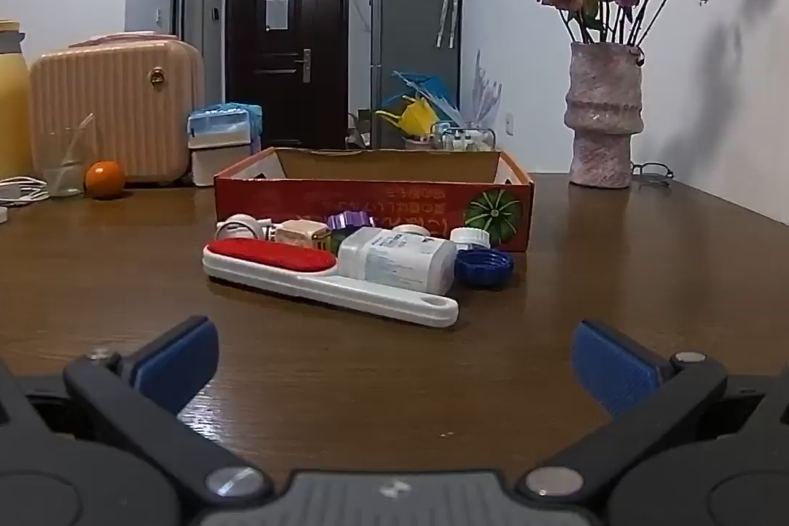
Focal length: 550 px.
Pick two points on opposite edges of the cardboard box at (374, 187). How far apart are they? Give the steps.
Actual size ≈ 33.5 cm
Endpoints: (221, 171), (531, 204)
Size in the image = √((531 - 221)² + (204 - 171)²) = 312 px
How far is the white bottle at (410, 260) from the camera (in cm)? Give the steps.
Actual size ≈ 9.1 cm
Endpoints: (339, 247), (453, 269)
Size in the image = √((453 - 339)² + (269 - 247)²) = 116 px
Depth = focal length · actual size / size in the image = 550 · 9.1 / 116 = 43.1 cm
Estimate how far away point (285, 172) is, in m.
0.762
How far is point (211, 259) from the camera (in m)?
0.445
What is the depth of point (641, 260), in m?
0.514
